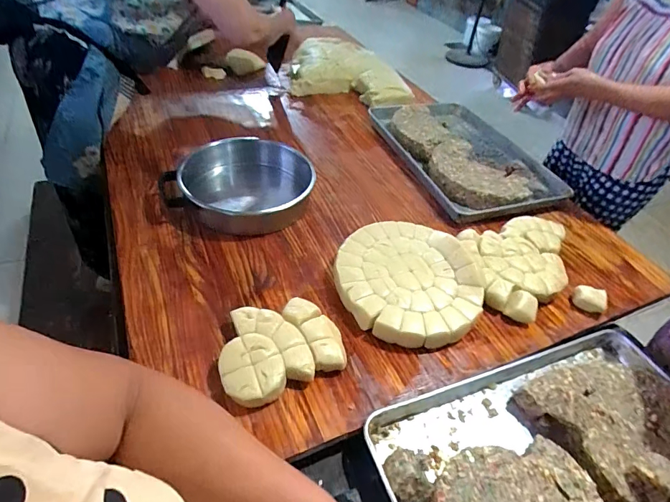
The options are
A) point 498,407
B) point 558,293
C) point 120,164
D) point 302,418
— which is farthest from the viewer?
point 120,164

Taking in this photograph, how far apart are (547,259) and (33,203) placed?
8.422 ft

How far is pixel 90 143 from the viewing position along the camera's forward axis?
110.7 centimetres

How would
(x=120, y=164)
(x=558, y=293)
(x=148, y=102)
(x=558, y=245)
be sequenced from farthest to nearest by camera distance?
(x=148, y=102) → (x=120, y=164) → (x=558, y=245) → (x=558, y=293)

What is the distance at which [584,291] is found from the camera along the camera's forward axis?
866 mm

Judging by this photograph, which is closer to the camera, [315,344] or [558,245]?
[315,344]

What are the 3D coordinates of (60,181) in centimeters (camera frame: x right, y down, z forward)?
(-77.8, -19.6, 114.7)

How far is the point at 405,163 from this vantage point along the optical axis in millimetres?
1165

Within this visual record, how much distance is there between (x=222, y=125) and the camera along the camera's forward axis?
4.386ft

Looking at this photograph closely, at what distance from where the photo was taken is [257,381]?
2.125ft

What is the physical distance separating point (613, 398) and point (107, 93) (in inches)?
53.68

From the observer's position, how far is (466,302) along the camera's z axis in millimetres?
799

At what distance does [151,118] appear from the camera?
1299mm

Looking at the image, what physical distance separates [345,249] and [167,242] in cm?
40.4

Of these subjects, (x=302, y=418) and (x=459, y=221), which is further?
(x=459, y=221)

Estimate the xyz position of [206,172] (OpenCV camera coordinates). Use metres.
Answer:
(-0.347, -0.212, 1.091)

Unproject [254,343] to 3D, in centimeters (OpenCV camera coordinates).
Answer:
(-13.8, 15.8, 69.0)

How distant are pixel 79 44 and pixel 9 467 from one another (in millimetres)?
1114

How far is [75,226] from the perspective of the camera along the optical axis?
4.646ft

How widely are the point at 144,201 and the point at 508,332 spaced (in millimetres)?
883

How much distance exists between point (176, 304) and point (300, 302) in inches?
9.97

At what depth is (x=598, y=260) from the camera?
101.6cm

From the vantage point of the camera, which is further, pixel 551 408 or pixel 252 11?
pixel 252 11
